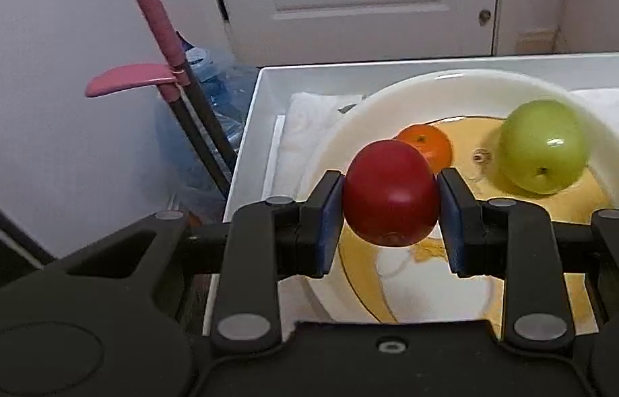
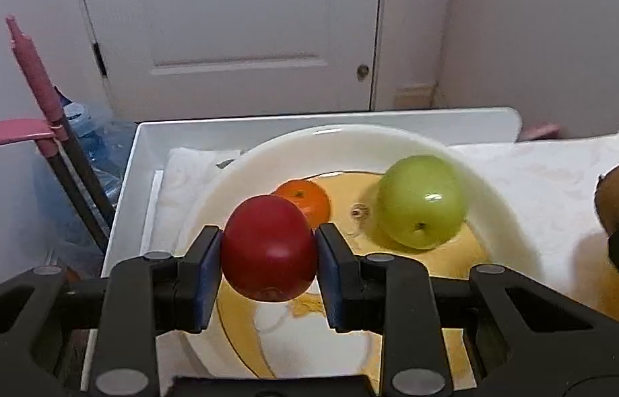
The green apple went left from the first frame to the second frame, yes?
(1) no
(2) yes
(2)
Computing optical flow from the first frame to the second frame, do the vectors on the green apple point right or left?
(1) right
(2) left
(2)
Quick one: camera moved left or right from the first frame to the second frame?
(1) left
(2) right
(2)
